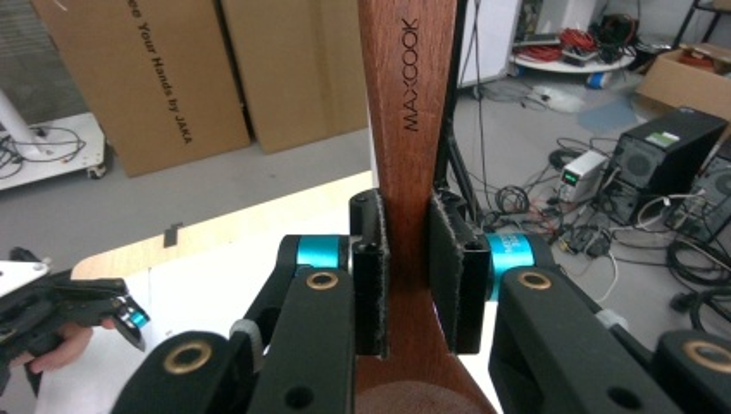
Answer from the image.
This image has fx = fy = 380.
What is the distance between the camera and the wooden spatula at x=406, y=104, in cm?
It's 8.0 cm away.
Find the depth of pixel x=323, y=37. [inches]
Looks like 70.1 in.
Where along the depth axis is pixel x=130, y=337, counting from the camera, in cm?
Maybe 33.1 cm.
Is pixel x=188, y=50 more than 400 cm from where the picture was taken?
No
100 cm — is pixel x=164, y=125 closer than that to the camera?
No
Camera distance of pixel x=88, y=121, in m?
That's 2.226 m.
